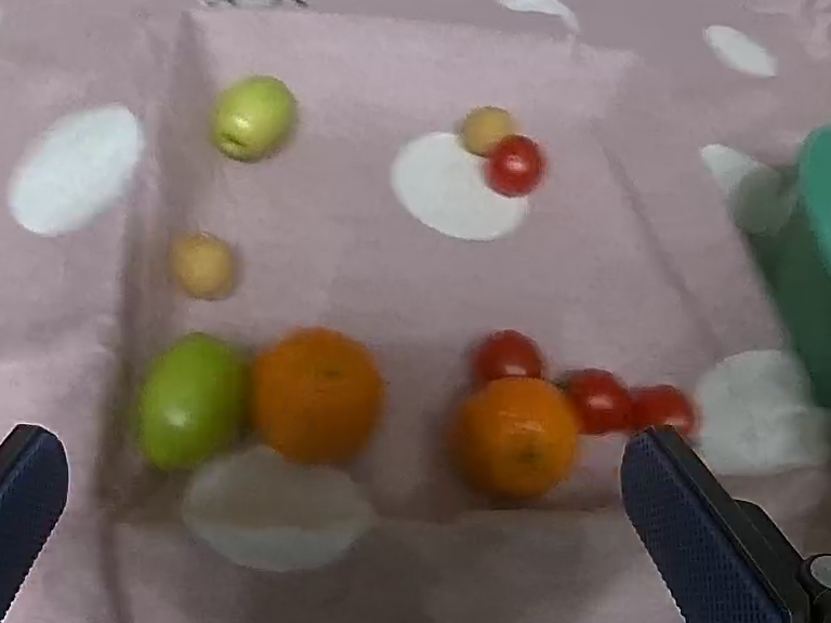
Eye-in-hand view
Work out whether the small green apple near (259, 109) or the orange near (313, 383) is the more distant one. Reply in plain English. The small green apple is the farther one.
Edge to edge, how wide is the small green apple near (259, 109)? Round it. Reply in plain English. Something like 4 cm.
Does the orange near (313, 383) measure wider than 9 cm across? Return a boolean. false
Find the depth of the red tomato near (505, 354). Round it. Reply in plain English. Somewhere near 24 cm.
